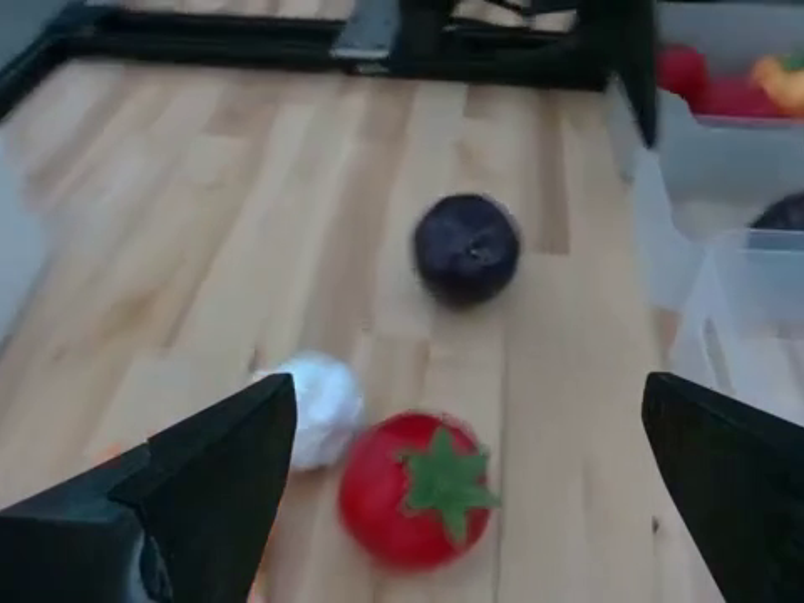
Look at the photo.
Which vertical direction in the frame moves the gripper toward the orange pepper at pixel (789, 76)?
up
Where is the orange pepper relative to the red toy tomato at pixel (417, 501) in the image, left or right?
right
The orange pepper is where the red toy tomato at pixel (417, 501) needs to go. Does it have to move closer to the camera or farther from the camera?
farther
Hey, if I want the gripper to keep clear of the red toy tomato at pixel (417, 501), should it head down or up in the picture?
up
